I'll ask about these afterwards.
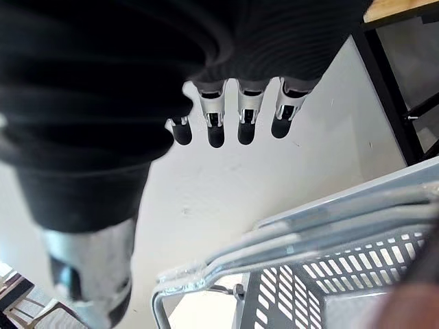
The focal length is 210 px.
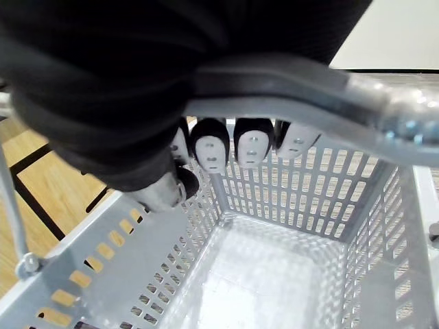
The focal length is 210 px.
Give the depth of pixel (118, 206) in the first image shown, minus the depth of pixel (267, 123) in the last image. -2.2 cm
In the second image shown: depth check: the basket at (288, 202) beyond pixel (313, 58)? yes
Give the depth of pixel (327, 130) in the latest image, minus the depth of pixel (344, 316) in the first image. -25.0 cm
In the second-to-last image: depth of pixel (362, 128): 51.2 cm
